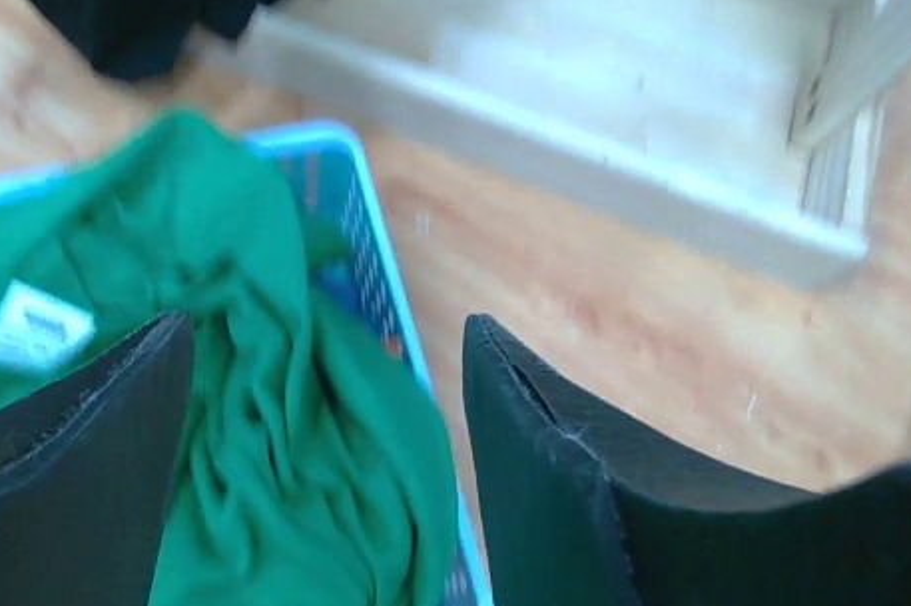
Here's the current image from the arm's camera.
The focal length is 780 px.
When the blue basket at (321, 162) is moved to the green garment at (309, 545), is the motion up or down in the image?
down
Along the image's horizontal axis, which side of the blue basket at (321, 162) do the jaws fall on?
right
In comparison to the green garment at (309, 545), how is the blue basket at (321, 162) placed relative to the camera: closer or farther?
farther
